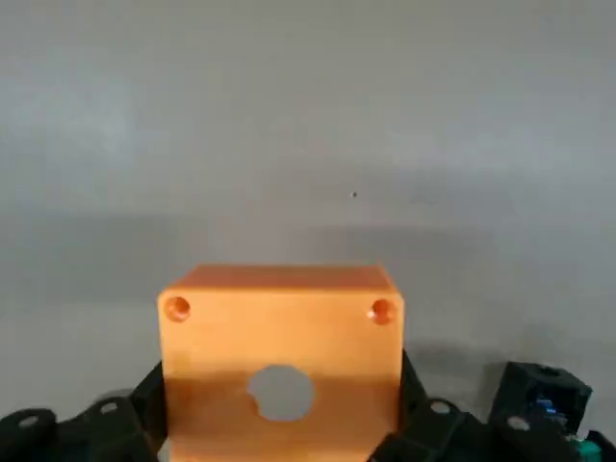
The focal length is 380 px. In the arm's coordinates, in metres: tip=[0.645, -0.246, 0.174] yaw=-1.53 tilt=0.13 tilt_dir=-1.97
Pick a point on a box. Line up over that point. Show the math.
Box: pixel (280, 322)
Going straight down, the gripper lands at: (289, 357)
Gap right in the picture ≈ -0.004 m
Gap up in the picture ≈ 0.031 m
Picture right, in the arm's axes = (cos(yaw), sin(yaw)) = (cos(-1.53), sin(-1.53)) = (0.041, -0.999)
Picture up, in the arm's axes = (-sin(yaw), cos(yaw)) = (0.999, 0.041)
Move = gap right × picture right + gap up × picture up = -0.004 × (0.041, -0.999) + 0.031 × (0.999, 0.041) = (0.031, 0.005) m
New position = tip + move = (0.645, -0.246) + (0.031, 0.005) = (0.676, -0.241) m
Length of the move = √(0.031² + 0.005²) = 0.031 m
Lined up before moving (within 0.02 m)? 0.031 ≥ 0.02, so no
